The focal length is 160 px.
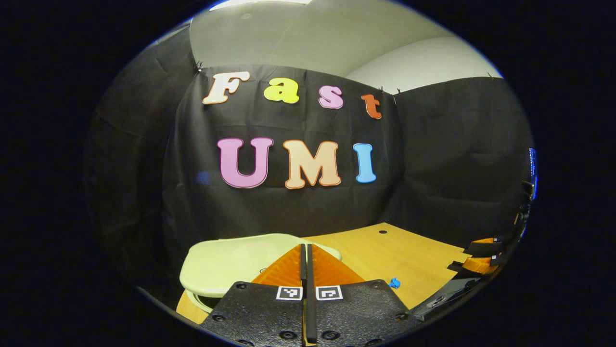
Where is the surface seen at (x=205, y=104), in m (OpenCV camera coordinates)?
(-0.581, -0.454, 0.637)

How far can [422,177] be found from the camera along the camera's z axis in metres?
0.88

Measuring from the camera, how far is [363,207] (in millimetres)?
895

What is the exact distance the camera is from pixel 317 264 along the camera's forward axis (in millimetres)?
104

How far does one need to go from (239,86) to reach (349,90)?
0.80m

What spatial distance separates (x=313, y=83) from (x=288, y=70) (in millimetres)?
221

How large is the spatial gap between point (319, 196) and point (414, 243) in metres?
0.60

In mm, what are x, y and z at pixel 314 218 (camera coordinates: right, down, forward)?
(33, 265, 792)

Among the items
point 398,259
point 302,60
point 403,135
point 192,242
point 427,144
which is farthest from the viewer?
point 302,60

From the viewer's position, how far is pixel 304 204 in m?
0.78

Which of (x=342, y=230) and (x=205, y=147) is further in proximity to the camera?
(x=342, y=230)

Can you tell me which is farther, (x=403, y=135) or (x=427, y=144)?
(x=403, y=135)

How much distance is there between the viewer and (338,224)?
83.7 cm

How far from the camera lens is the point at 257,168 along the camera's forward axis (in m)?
0.71

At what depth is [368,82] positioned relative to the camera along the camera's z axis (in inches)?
62.42

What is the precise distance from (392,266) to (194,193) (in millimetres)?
951

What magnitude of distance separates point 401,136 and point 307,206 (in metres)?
0.95

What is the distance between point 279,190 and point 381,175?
0.68 m

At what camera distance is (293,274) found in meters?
0.09

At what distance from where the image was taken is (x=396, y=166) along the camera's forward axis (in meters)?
0.99

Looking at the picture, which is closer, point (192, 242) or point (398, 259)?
point (398, 259)

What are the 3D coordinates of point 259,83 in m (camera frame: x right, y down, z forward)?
(-0.306, -0.662, 0.770)

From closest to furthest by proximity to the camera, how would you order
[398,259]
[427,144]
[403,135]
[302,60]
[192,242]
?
[398,259], [192,242], [427,144], [403,135], [302,60]
